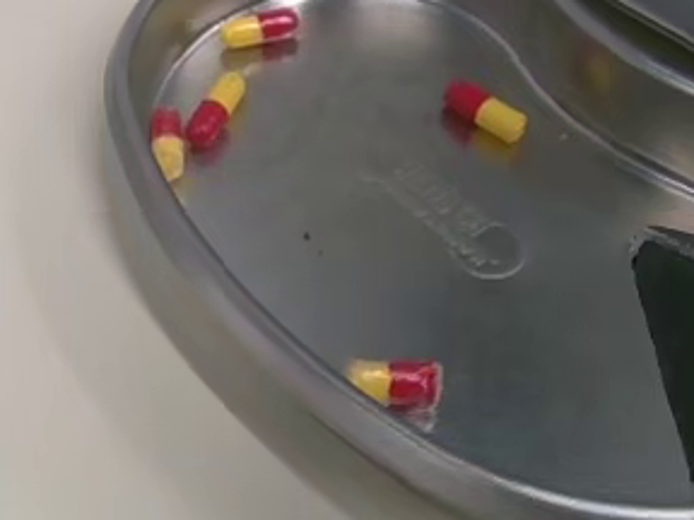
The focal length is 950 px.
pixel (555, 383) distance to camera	0.181 m
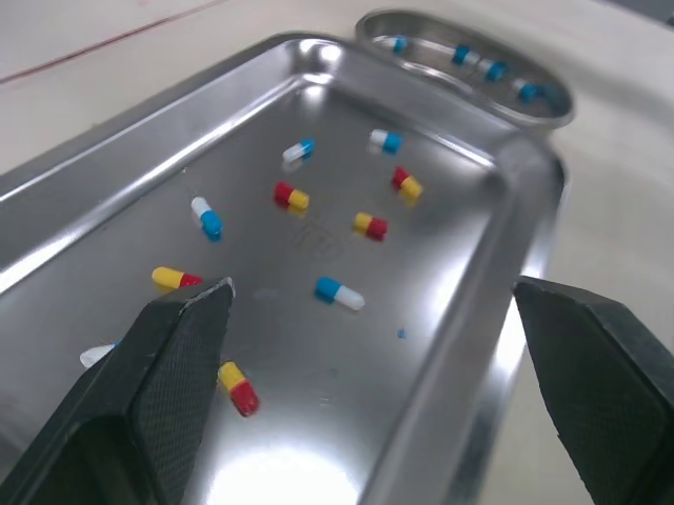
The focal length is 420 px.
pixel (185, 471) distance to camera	0.072 m
